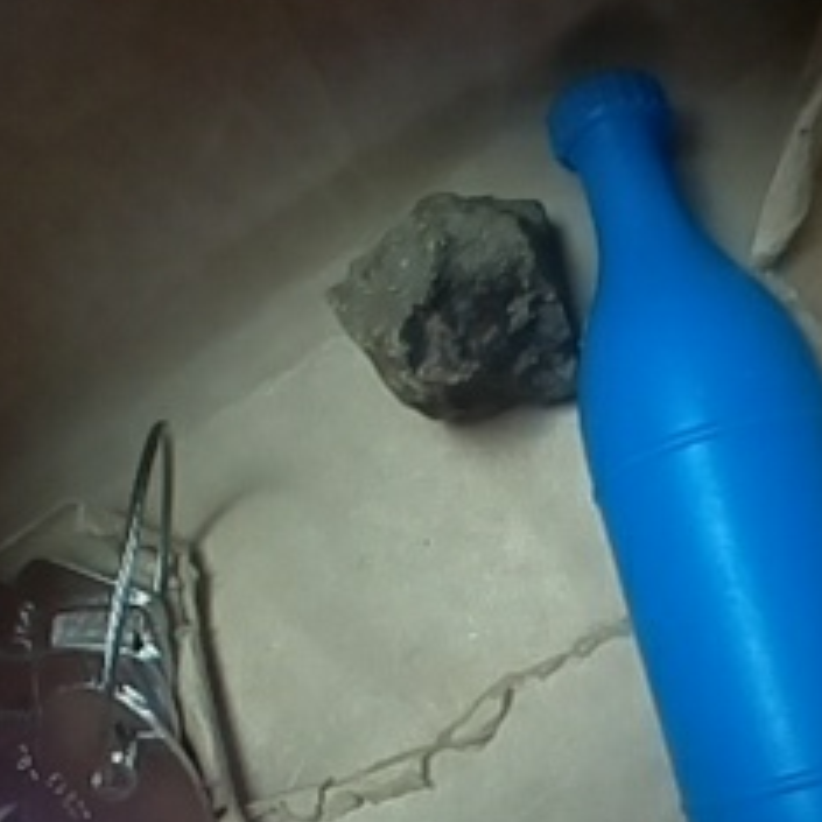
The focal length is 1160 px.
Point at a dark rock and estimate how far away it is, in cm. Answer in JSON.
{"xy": [456, 302], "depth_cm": 14.4}
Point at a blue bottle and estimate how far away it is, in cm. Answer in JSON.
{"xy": [750, 543], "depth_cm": 13.3}
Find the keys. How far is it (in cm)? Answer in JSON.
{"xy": [71, 715], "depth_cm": 17.1}
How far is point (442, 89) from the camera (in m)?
0.170
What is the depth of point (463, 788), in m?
0.160
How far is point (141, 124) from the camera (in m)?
0.159
